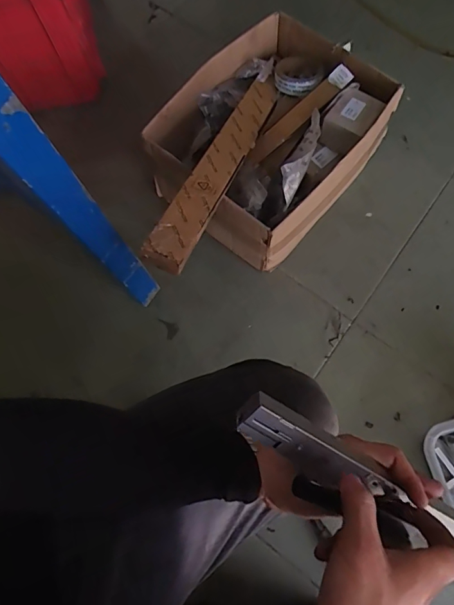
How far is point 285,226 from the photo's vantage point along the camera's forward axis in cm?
71.6

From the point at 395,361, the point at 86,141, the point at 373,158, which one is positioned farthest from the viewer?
the point at 86,141

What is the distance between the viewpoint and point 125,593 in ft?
1.40

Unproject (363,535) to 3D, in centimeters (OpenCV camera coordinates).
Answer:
(9.2, 15.6, 30.0)

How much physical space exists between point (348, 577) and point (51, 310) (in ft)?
2.65

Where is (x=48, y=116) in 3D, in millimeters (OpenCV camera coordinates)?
(-468, -491, 1122)

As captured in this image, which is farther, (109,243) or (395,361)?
(395,361)

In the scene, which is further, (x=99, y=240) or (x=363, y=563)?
(x=99, y=240)

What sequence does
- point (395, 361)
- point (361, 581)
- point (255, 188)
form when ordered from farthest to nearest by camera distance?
1. point (395, 361)
2. point (255, 188)
3. point (361, 581)

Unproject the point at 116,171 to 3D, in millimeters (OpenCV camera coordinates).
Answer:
(-230, -273, 888)

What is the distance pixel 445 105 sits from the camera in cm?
97.7

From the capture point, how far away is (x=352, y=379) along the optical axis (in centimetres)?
82.5

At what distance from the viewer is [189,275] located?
2.878ft

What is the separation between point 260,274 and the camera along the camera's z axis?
881 millimetres

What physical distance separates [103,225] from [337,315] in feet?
1.57

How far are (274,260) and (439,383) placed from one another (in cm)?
38.8

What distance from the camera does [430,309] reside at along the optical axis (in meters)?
0.84

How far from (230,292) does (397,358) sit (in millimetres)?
350

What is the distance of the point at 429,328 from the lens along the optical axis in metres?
0.83

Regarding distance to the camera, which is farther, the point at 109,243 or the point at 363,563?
the point at 109,243

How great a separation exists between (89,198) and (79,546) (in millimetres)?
382

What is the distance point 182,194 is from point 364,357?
0.46 meters

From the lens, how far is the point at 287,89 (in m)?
0.82
